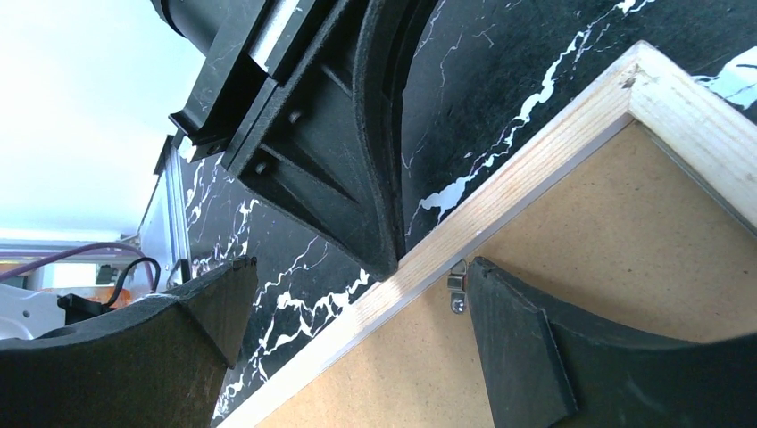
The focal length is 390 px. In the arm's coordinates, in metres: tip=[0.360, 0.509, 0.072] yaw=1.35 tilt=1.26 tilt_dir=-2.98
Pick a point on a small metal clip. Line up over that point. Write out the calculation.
Small metal clip: at (457, 287)
Where the gripper would land: (422, 268)
Error right in the image: about 0.018 m
Error up in the image: about -0.009 m
Image right, in the arm's axes = (cos(yaw), sin(yaw)) = (cos(1.35), sin(1.35)) = (0.219, 0.976)
Image up, in the arm's axes = (-sin(yaw), cos(yaw)) = (-0.976, 0.219)
Move = error right * image right + error up * image up = 0.018 * (0.219, 0.976) + (-0.009) * (-0.976, 0.219) = (0.013, 0.016) m
Target = tip + move = (0.360, 0.509) + (0.013, 0.016) = (0.373, 0.525) m
Length of the move = sqrt(0.013^2 + 0.016^2) = 0.021 m
Lined up already (within 0.02 m)? 0.021 >= 0.02, so no
